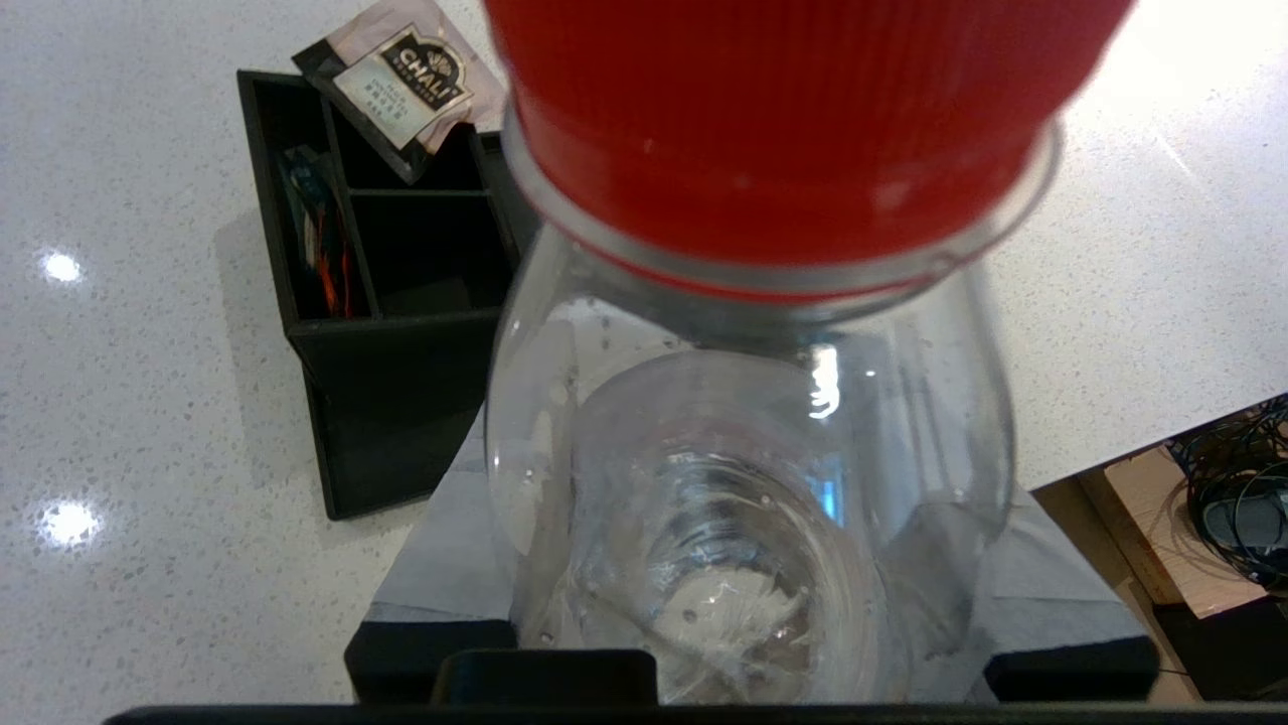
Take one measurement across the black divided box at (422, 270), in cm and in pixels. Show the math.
Real size ≈ 12.6 cm
Opposite edges: (277, 297), (521, 253)
Size in pixels = √((521 - 277)² + (297 - 253)²) = 248 px
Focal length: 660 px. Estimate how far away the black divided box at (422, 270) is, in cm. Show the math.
Distance from the camera = focal length × real size / size in pixels = 660 × 12.6 / 248 = 33.5 cm
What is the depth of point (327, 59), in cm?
37.5
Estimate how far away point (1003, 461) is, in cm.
46.3
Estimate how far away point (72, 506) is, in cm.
33.3
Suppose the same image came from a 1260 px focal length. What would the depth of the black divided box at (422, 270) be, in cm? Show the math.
Distance from the camera = focal length × real size / size in pixels = 1260 × 12.6 / 248 = 64.0 cm
